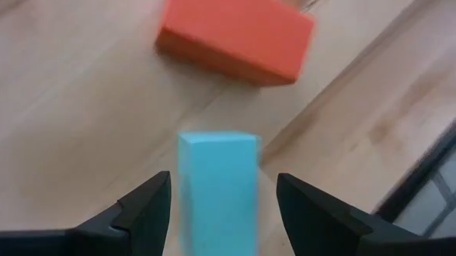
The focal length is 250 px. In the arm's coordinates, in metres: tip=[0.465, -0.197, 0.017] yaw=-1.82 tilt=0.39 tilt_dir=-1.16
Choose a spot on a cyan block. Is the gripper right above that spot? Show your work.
Cyan block: at (219, 197)
Where the gripper would land: (232, 185)
Gap right in the picture ≈ -0.007 m
Gap up in the picture ≈ -0.004 m
Picture right, in the arm's axes = (cos(yaw), sin(yaw)) = (cos(-1.82), sin(-1.82)) = (-0.247, -0.969)
Picture up, in the arm's axes = (-sin(yaw), cos(yaw)) = (0.969, -0.247)
Move = gap right · picture right + gap up · picture up = -0.007 · (-0.247, -0.969) + (-0.004) · (0.969, -0.247) = (-0.002, 0.008) m
Target = tip + move = (0.465, -0.197) + (-0.002, 0.008) = (0.463, -0.189) m
Length of the move = √((-0.002)² + 0.008²) = 0.008 m
Lined up (within 0.02 m)? 0.008 < 0.02, so yes
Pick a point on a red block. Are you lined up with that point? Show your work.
Red block: at (235, 39)
Where the gripper would land: (232, 185)
Gap right in the picture ≈ -0.001 m
Gap up in the picture ≈ 0.060 m
Picture right, in the arm's axes = (cos(yaw), sin(yaw)) = (cos(-1.82), sin(-1.82)) = (-0.247, -0.969)
Picture up, in the arm's axes = (-sin(yaw), cos(yaw)) = (0.969, -0.247)
Move = gap right · picture right + gap up · picture up = -0.001 · (-0.247, -0.969) + 0.060 · (0.969, -0.247) = (0.058, -0.014) m
Target = tip + move = (0.465, -0.197) + (0.058, -0.014) = (0.523, -0.211) m
Length of the move = √(0.058² + (-0.014)²) = 0.060 m
Lined up (within 0.02 m)? 0.060 ≥ 0.02, so no
